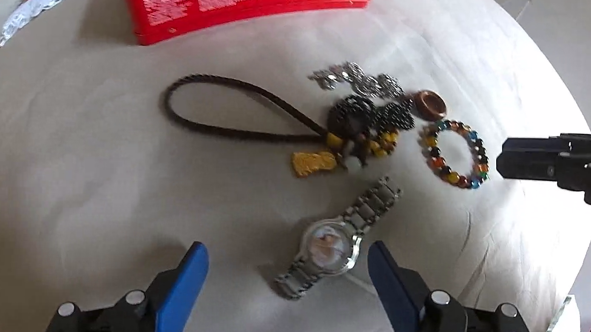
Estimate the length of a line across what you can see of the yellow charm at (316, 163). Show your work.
Physical size ≈ 2.7 cm
Opposite edges: (292, 165), (337, 163)
Size in pixels = √((337 - 292)² + (165 - 163)²) = 45 px
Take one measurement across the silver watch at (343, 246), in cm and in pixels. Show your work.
Physical size ≈ 3.0 cm
Opposite edges: (325, 219), (355, 263)
Size in pixels = √((355 - 325)² + (263 - 219)²) = 53 px
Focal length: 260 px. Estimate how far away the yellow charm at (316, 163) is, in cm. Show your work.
Depth = focal length × physical size / size in pixels = 260 × 2.7 / 45 = 15.6 cm
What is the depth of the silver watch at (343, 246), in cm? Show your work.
Depth = focal length × physical size / size in pixels = 260 × 3.0 / 53 = 14.7 cm
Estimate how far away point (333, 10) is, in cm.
22.8
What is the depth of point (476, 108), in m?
0.20
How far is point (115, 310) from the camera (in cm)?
6.2
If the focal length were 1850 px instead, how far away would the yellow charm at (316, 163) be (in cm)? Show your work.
Depth = focal length × physical size / size in pixels = 1850 × 2.7 / 45 = 111.0 cm
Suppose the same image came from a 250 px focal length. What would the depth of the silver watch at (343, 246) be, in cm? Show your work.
Depth = focal length × physical size / size in pixels = 250 × 3.0 / 53 = 14.2 cm
